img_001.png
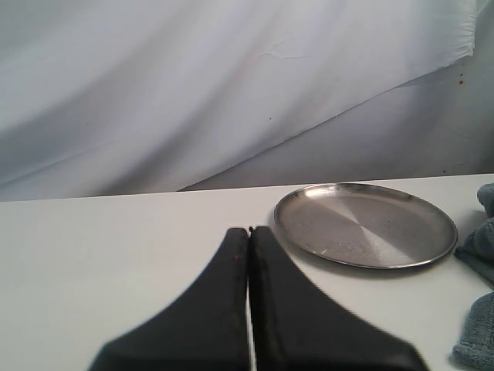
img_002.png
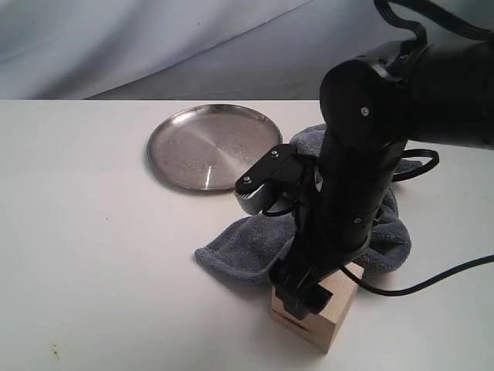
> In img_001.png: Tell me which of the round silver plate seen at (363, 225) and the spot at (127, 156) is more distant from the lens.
the spot at (127, 156)
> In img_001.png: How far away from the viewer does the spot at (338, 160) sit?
775 millimetres
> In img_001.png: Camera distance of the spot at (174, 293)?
341 millimetres
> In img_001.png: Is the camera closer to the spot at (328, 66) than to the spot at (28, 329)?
no
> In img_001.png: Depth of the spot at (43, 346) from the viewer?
297 millimetres
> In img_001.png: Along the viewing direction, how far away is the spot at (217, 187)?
763 millimetres
